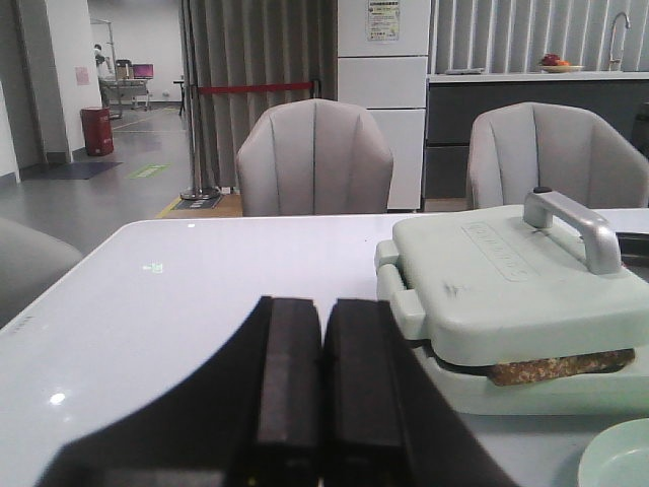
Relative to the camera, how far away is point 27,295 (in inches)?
26.78

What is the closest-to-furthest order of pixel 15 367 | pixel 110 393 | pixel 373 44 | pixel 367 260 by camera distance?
pixel 110 393
pixel 15 367
pixel 367 260
pixel 373 44

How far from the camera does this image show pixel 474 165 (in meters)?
1.307

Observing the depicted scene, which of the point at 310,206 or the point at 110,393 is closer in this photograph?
the point at 110,393

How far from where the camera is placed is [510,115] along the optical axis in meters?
1.385

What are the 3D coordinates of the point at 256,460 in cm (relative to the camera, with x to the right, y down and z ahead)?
(-1.0, 3.4, 7.0)

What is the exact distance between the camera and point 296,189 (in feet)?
5.431

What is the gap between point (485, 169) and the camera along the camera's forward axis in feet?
4.328

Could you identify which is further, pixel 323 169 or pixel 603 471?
pixel 323 169

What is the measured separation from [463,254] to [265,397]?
1.320 feet

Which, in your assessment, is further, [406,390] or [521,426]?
[521,426]

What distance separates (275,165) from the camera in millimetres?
1625

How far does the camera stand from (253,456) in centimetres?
7.0

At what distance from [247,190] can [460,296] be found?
123.3 centimetres

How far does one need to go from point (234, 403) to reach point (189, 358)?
1.466 ft

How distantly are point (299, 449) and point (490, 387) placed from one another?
31.8cm

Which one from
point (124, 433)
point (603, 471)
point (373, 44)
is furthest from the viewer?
point (373, 44)

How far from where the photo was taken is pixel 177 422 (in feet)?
0.222

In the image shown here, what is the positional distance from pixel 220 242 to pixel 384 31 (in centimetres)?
265.4

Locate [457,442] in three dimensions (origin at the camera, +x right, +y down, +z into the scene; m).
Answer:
(0.019, 0.031, 0.070)

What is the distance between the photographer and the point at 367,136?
1566 mm

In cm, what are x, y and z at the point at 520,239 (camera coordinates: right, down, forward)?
(18.3, 1.8, 46.8)

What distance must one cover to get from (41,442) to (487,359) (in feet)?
1.112
